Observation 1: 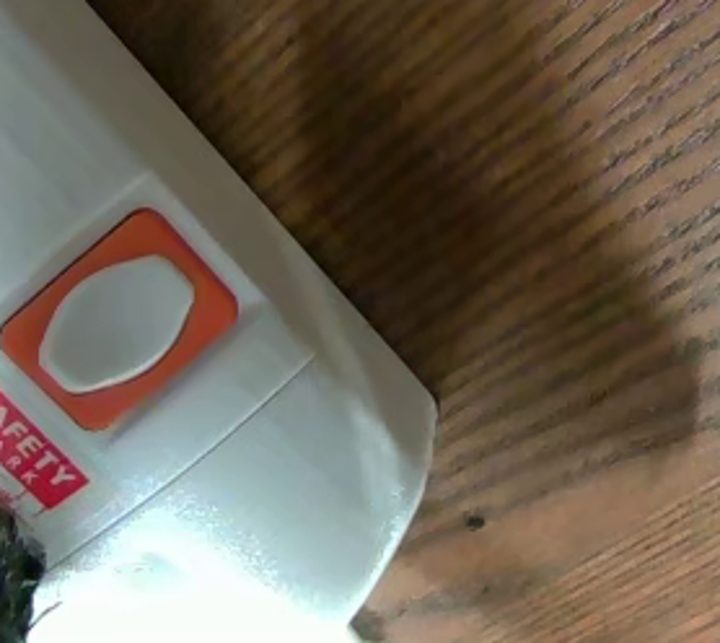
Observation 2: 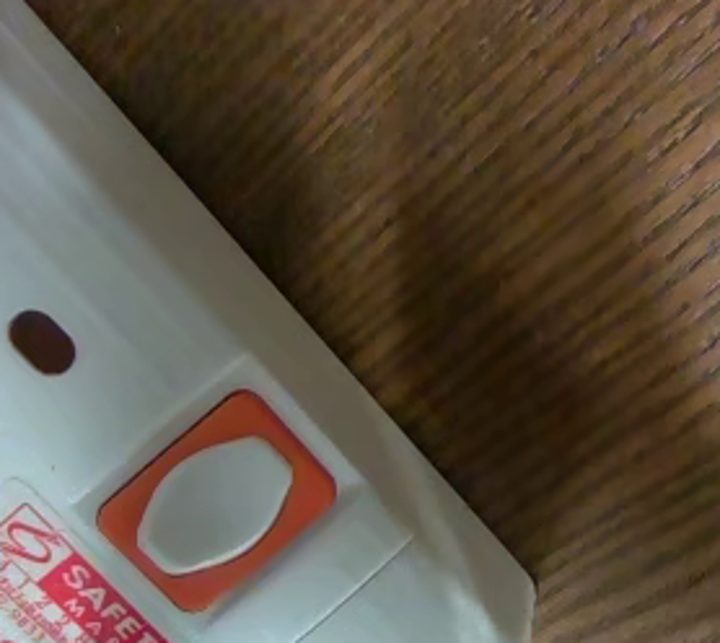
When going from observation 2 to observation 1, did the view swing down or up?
down
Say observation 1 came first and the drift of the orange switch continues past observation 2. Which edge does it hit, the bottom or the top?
the bottom
